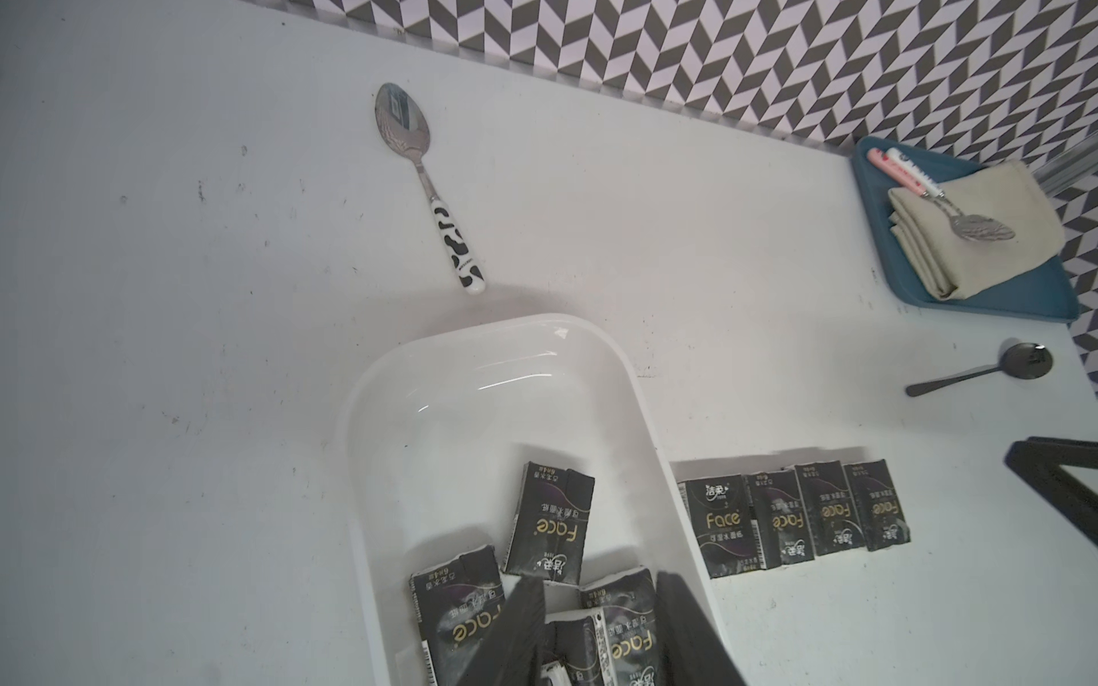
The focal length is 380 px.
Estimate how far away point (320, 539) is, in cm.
23.1
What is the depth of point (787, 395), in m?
0.352
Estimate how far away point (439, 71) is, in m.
0.366
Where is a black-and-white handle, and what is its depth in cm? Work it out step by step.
Pixel: (459, 251)
Opposite edges: (433, 198), (478, 293)
Size in pixels = √((478 - 433)² + (293 - 198)²) = 105 px
True size ≈ 8.6 cm
Distance from the camera = focal length · true size / size in pixels = 380 · 8.6 / 105 = 31.1 cm
